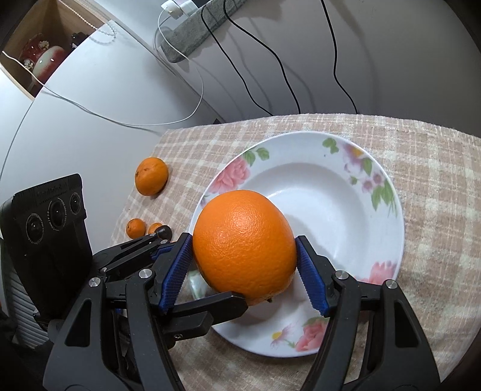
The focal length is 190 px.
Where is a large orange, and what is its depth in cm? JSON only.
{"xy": [245, 244], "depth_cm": 9.0}
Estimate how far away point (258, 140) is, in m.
0.231
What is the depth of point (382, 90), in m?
0.241
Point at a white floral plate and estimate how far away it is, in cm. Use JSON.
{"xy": [346, 210], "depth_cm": 12.2}
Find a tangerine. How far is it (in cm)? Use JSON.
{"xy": [151, 175], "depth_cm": 29.4}
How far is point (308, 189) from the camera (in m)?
0.153
